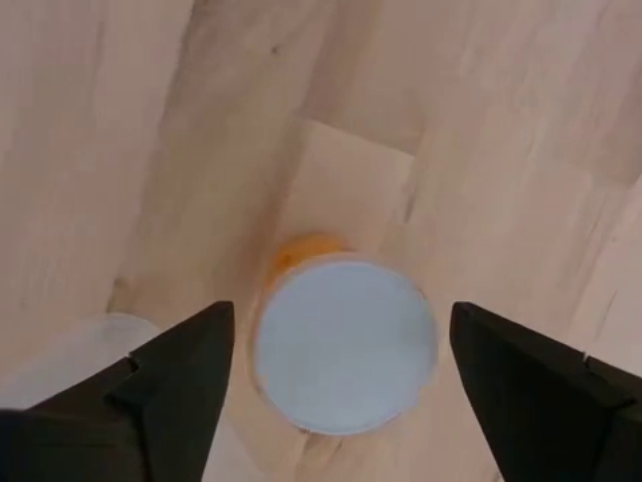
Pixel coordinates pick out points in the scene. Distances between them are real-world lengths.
Measure the spot at pixel 391,245 to the spot at pixel 452,40, straight line. Use a full sentence.
The distance separating the spot at pixel 391,245 and the spot at pixel 452,40 is roughly 7.9 centimetres.
Does the spot at pixel 183,352 or the spot at pixel 19,43 sit farther from the camera? Use a full sentence.
From the camera's viewpoint, the farther of the spot at pixel 183,352 and the spot at pixel 19,43 is the spot at pixel 19,43.
9 centimetres: is the spot at pixel 391,245 farther than that from the camera?
yes
7 centimetres: is the spot at pixel 304,190 farther than that from the camera?
yes
How far does the spot at pixel 435,42 lie from the point of view of this shot? Use a full sentence.
The image puts the spot at pixel 435,42 at a depth of 15.9 centimetres.
The spot at pixel 452,40 is how far from the camera? Use a full sentence.
Relative to the camera, the spot at pixel 452,40 sits at a depth of 16.0 centimetres.
Find the real distance, not the image one, between the spot at pixel 435,42 and the spot at pixel 19,43. Use a full sentence.
Measured point to point, the spot at pixel 435,42 and the spot at pixel 19,43 are 14.4 centimetres apart.
From this vantage point, how far off is the spot at pixel 559,214? Use a full sentence.
From the viewpoint of this photo, the spot at pixel 559,214 is 17.8 centimetres away.
